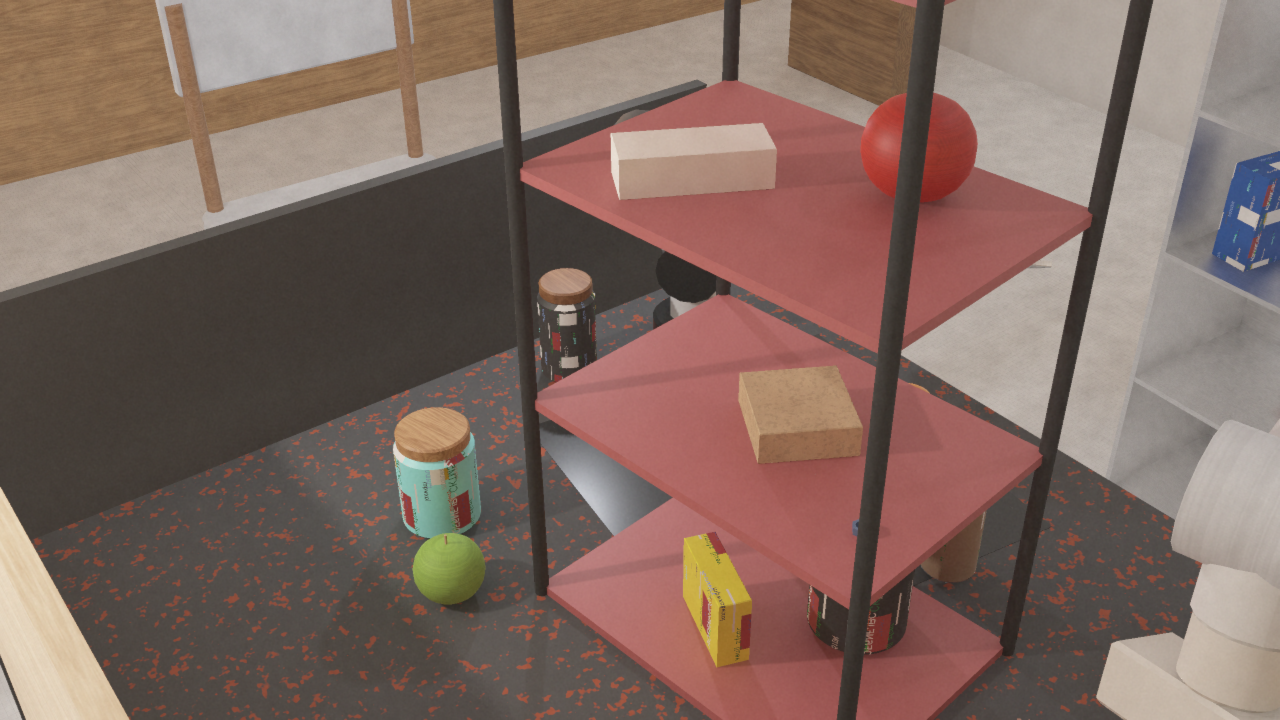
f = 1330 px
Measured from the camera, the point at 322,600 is 1240 millimetres away.
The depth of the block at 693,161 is 945 millimetres.
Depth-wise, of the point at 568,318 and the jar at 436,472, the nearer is the jar at 436,472.
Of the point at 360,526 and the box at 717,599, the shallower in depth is the box at 717,599.
